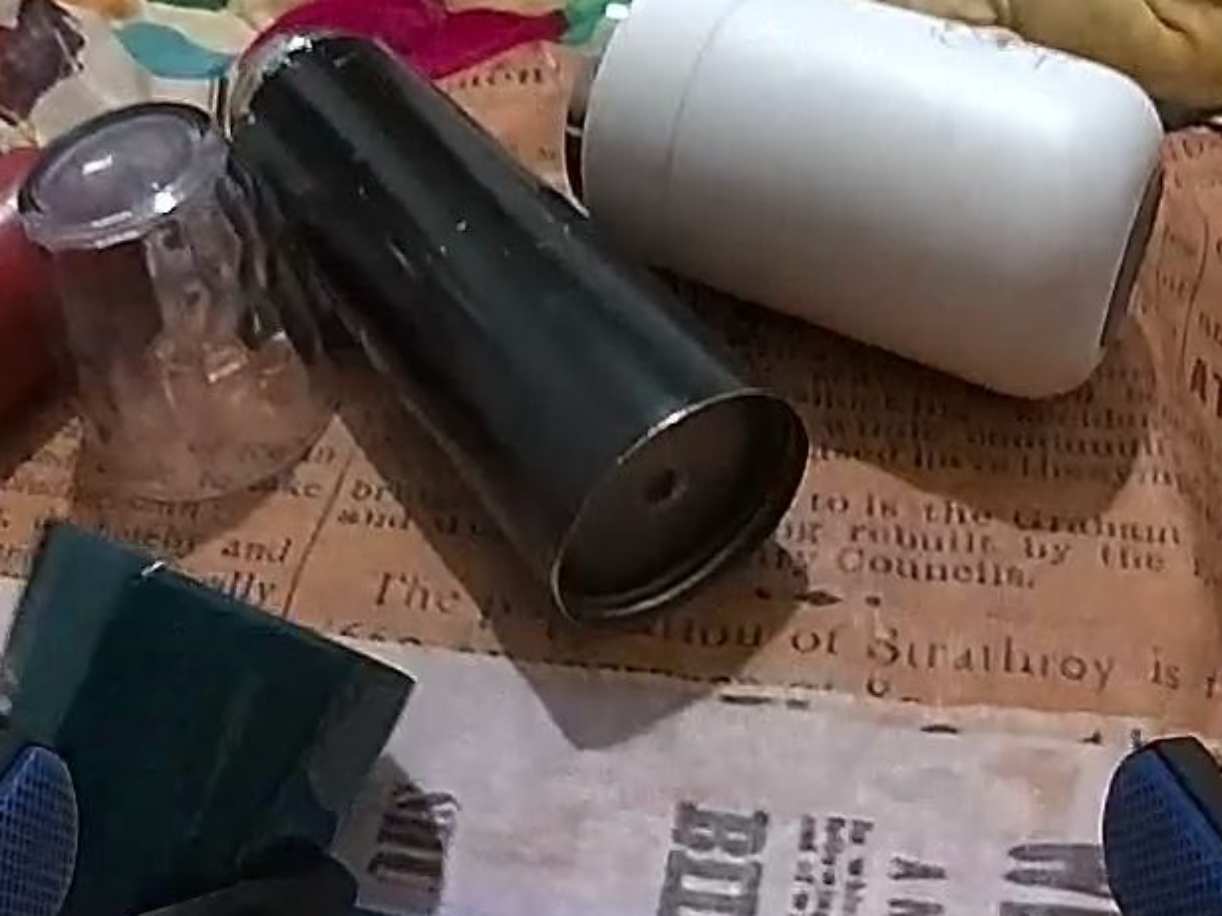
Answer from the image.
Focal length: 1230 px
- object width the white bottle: 7.6 cm
